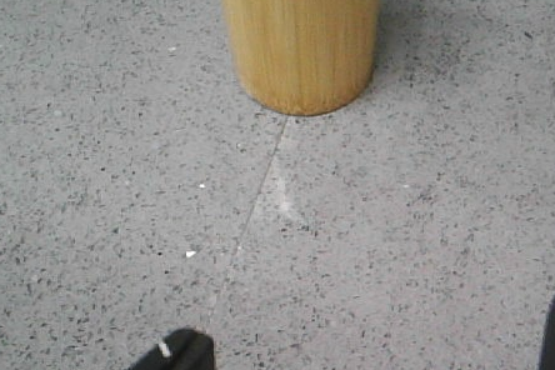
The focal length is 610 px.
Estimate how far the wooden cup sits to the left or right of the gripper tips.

Left 3.4 cm

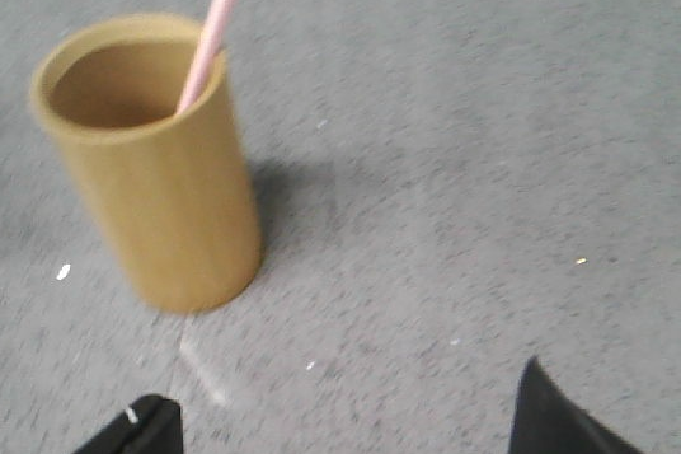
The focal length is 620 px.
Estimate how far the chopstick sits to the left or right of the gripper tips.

Left 5.4 cm

